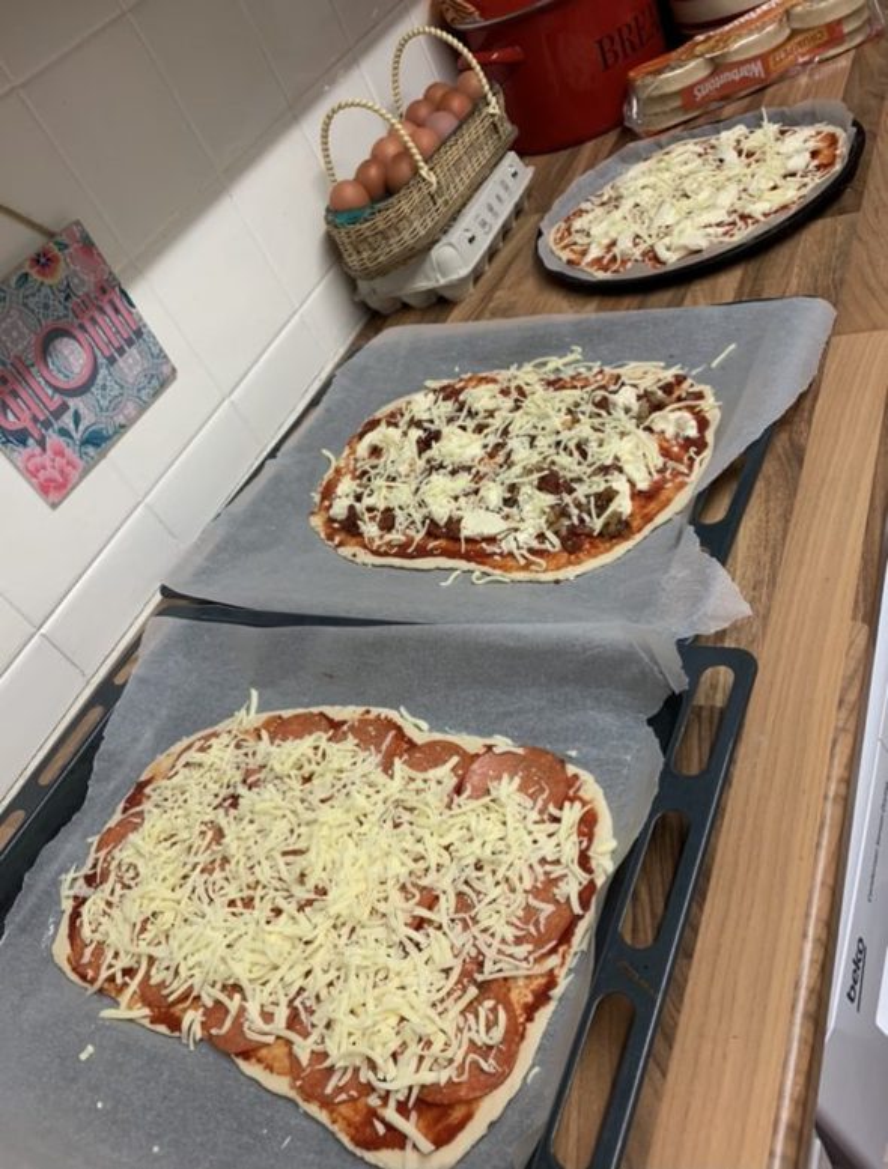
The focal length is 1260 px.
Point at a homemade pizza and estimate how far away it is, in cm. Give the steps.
Position in the image: (346, 915)
Endpoints: (66, 879), (581, 942)
Size in pixels = √((581 - 66)² + (942 - 879)²) = 519 px
True size ≈ 36.1 cm
Depth = focal length · true size / size in pixels = 1260 · 36.1 / 519 = 87.6 cm
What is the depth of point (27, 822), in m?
1.00
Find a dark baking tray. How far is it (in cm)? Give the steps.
Position in the image: (736, 250)
Endpoints: (571, 286), (857, 169)
Size in pixels = √((857 - 571)² + (286 - 169)²) = 309 px
True size ≈ 28.2 cm
Depth = focal length · true size / size in pixels = 1260 · 28.2 / 309 = 115.0 cm
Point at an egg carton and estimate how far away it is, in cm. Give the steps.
Position in the image: (456, 245)
Endpoints: (384, 313), (532, 173)
Size in pixels = √((532 - 384)² + (313 - 173)²) = 204 px
True size ≈ 20.8 cm
Depth = focal length · true size / size in pixels = 1260 · 20.8 / 204 = 128.5 cm
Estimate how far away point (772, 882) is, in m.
0.78
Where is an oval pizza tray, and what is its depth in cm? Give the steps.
Position in the image: (715, 253)
Endpoints: (541, 259), (866, 139)
Size in pixels = √((866 - 541)² + (259 - 139)²) = 346 px
True size ≈ 32.6 cm
Depth = focal length · true size / size in pixels = 1260 · 32.6 / 346 = 118.7 cm
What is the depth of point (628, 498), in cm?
101.8
